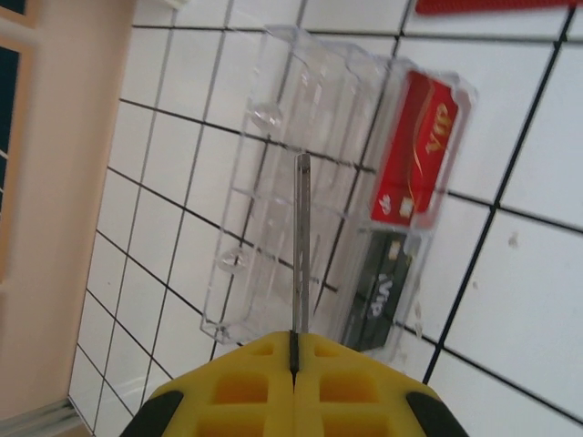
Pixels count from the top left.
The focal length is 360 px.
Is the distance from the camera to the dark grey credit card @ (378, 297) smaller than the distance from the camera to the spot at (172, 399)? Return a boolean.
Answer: false
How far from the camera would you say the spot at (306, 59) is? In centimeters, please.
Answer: Depth: 31.3 cm.
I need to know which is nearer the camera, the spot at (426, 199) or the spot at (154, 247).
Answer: Should be the spot at (426, 199).
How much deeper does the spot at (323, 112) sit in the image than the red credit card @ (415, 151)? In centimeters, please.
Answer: My estimate is 8.1 cm.
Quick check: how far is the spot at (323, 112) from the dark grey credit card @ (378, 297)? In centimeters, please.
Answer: ~15.8 cm
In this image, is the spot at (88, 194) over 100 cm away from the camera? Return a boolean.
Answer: false
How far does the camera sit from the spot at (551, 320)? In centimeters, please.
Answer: Somewhere near 20.6 cm.
